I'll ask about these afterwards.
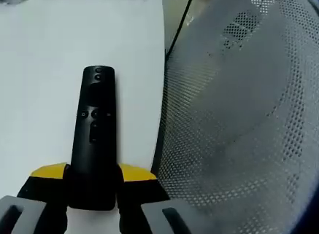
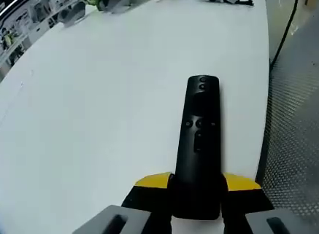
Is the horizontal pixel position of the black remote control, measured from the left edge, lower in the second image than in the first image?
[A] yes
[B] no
B
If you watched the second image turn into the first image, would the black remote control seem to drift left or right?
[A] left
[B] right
A
